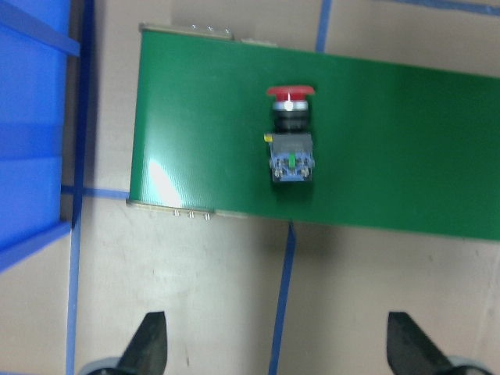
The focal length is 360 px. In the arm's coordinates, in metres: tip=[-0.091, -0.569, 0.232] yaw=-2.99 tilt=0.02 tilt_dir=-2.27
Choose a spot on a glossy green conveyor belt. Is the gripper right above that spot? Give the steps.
Glossy green conveyor belt: pixel (407, 136)
Where the gripper would land: (261, 218)
Offset right in the image: about 0.131 m
Offset up in the image: about 0.085 m
Image right, in the arm's axes = (cos(yaw), sin(yaw)) = (cos(-2.99), sin(-2.99)) = (-0.989, -0.151)
Image up, in the arm's axes = (-sin(yaw), cos(yaw)) = (0.151, -0.989)
Move = offset right * image right + offset up * image up = 0.131 * (-0.989, -0.151) + 0.085 * (0.151, -0.989) = (-0.117, -0.104) m
Goal = tip + move = (-0.091, -0.569) + (-0.117, -0.104) = (-0.208, -0.673) m
Length of the move = sqrt((-0.117)^2 + (-0.104)^2) = 0.157 m
Lined up (within 0.02 m)? 0.157 >= 0.02, so no
